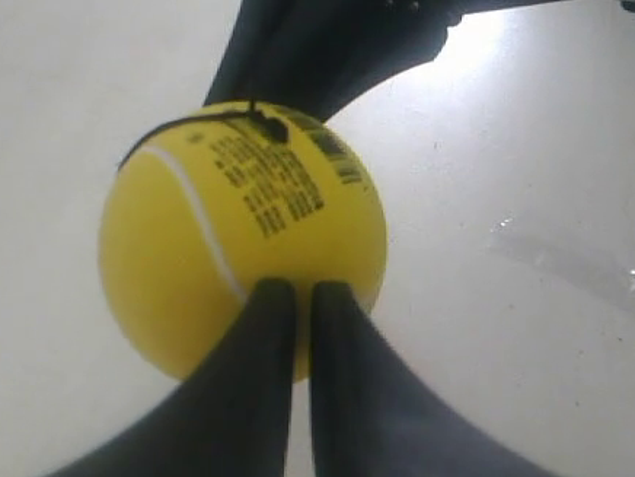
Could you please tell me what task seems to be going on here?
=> The gripper seems to be reaching for an object resting on a pale surface, perhaps to pick it up.
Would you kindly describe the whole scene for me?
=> A yellow ball with a white curved line, printed dark text and a barcode-like patch sits on a pale, shiny surface. A black object lies behind it at the top, with a thin black cord over the top of the ball. Two dark gripper fingers reach in from the bottom of the view.
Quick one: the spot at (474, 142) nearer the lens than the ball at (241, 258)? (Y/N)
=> N
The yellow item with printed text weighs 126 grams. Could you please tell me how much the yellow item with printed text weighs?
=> It weighs 126 grams.
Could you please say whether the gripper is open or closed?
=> Nearly closed, with a narrow gap.
